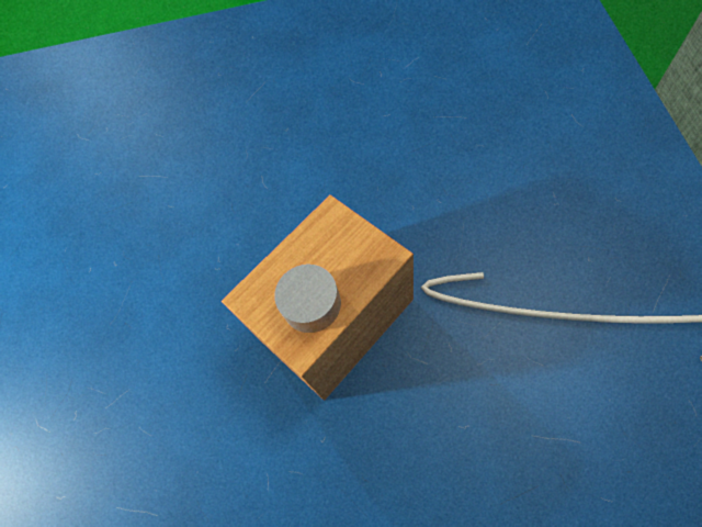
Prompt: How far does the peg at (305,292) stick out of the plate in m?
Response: 0.017

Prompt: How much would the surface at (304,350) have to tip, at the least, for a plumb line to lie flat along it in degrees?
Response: 90

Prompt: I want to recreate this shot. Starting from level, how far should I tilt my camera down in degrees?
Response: 63

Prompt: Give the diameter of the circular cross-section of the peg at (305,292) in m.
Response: 0.033

